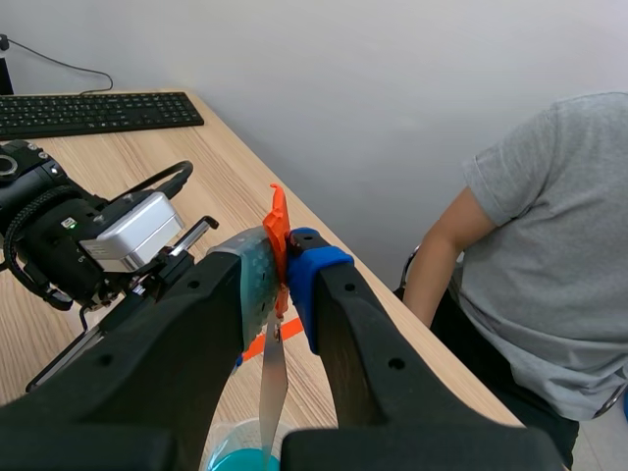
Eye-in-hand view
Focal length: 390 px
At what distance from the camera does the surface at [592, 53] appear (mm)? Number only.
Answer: 791
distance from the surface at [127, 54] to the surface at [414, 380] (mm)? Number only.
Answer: 999
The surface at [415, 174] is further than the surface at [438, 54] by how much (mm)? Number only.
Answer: 186
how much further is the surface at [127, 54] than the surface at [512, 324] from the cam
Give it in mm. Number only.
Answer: 135
